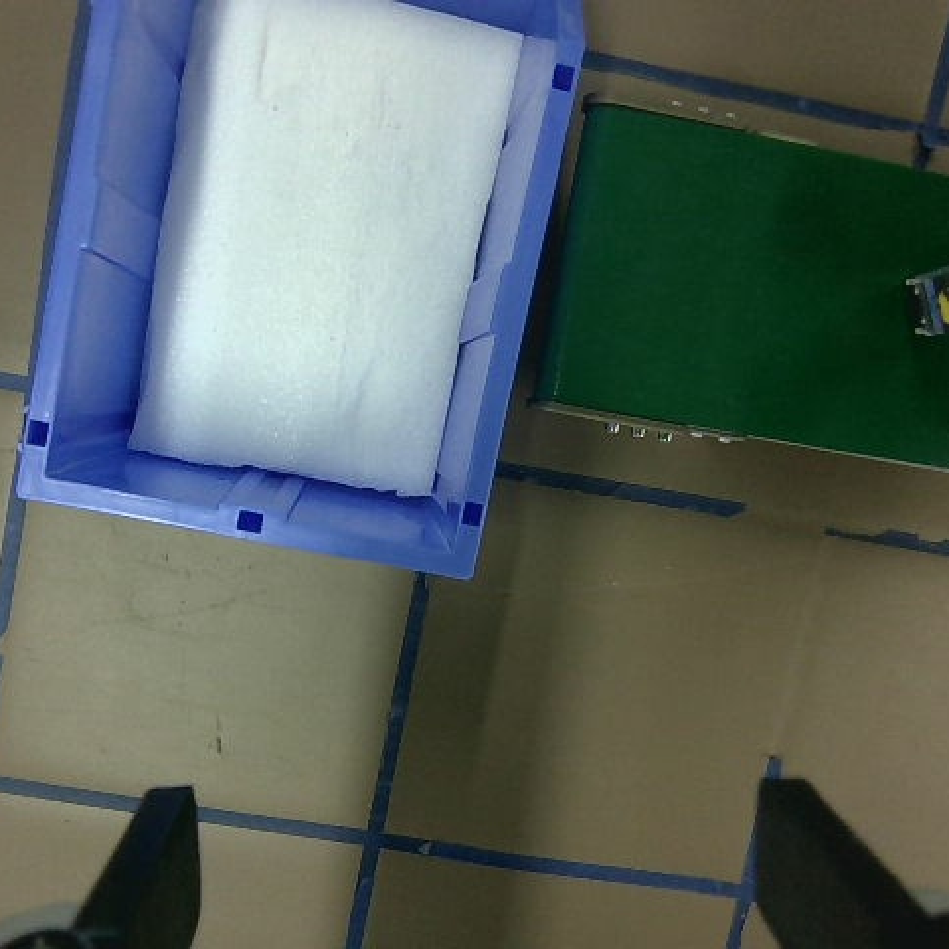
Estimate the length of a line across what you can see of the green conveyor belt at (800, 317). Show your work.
Real size ≈ 14.6 cm
Endpoints: (781, 439), (827, 152)
Size in the image = √((827 - 781)² + (439 - 152)²) = 291 px
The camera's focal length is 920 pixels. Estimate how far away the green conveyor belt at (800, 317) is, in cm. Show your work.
Depth = focal length × real size / size in the image = 920 × 14.6 / 291 = 46.2 cm
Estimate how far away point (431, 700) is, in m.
0.555
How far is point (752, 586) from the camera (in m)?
0.559
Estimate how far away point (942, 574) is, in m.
0.566
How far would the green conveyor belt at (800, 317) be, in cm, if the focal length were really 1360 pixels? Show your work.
Depth = focal length × real size / size in the image = 1360 × 14.6 / 291 = 68.2 cm
